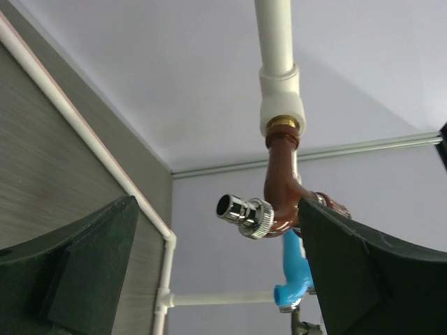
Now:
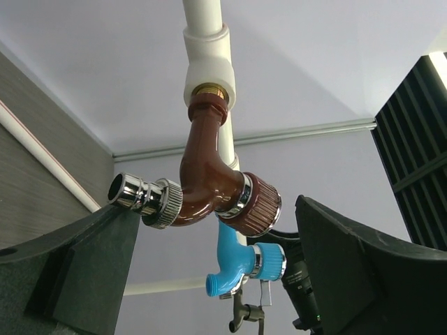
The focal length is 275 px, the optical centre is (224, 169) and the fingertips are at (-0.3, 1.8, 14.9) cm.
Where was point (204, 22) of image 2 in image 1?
[277, 64]
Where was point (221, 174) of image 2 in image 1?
[299, 194]
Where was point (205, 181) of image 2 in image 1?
[287, 200]
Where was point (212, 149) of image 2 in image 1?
[290, 173]
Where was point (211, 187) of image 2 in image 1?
[291, 205]
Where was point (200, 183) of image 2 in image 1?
[283, 202]
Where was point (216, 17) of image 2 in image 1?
[288, 59]
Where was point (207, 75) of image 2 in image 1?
[280, 109]
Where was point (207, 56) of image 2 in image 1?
[280, 92]
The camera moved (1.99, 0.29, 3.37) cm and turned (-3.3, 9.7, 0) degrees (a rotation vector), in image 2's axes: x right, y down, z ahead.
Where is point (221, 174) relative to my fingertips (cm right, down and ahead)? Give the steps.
In image 1: (299, 194)
Lens distortion: small
With the camera's turn undone = (299, 194) rotated by (3.3, -9.7, 0) degrees = (251, 178)
Parallax in x = 251 - 221 = 30 px
Pixels from centre = 251 - 224 = 27 px
Depth = (focal length · move right - pixels from centre · move ahead) / parallax = (275 · 1.99 - 27 · 3.37) / 30 = (547.25 - 90.99) / 30 = 456.26 / 30 = 15.2 cm
Right of the camera = (x - centre x) · depth / focal length = (221 - 224) · 15.2 / 275 = -0.2 cm
Down from the camera = (y - centre y) · depth / focal length = (174 - 169) · 15.2 / 275 = 0.3 cm
From the fingertips = (right, down, depth) - fingertips = (-0.2, 0.3, 15.2) - (-0.3, 1.8, 14.9) = (0.1, -1.5, 0.3) cm
If I closed now, would that point be between the fingertips? maybe
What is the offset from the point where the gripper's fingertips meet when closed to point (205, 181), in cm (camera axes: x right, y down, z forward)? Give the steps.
In image 1: (287, 200)
Lens distortion: small
With the camera's turn undone = (287, 200) rotated by (3.3, -9.7, 0) degrees = (239, 183)
Parallax in x = 239 - 205 = 34 px
Pixels from centre = 239 - 224 = 15 px
Depth = (focal length · move right - pixels from centre · move ahead) / parallax = (275 · 1.99 - 15 · 3.37) / 34 = (547.25 - 50.55) / 34 = 496.7 / 34 = 14.6 cm
Right of the camera = (x - centre x) · depth / focal length = (205 - 224) · 14.6 / 275 = -1.0 cm
Down from the camera = (y - centre y) · depth / focal length = (181 - 169) · 14.6 / 275 = 0.6 cm
From the fingertips = (right, down, depth) - fingertips = (-1.0, 0.6, 14.6) - (-0.3, 1.8, 14.9) = (-0.7, -1.2, -0.3) cm
If I closed now, would that point be between the fingertips? maybe
